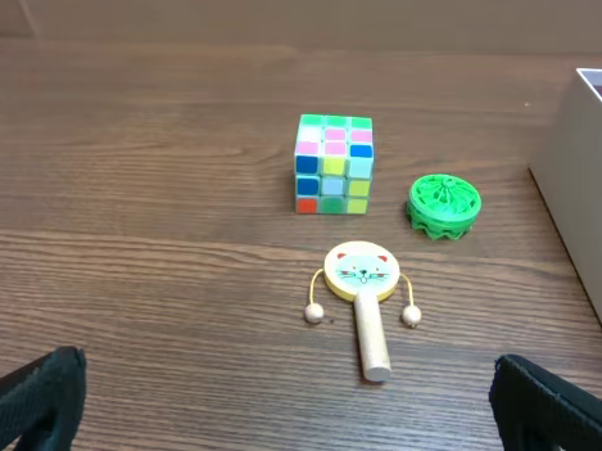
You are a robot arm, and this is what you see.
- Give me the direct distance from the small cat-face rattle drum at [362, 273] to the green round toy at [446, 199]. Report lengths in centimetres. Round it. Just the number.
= 9
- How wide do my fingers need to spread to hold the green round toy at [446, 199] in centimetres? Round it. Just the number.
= 5
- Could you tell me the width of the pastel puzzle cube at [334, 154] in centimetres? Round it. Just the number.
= 6
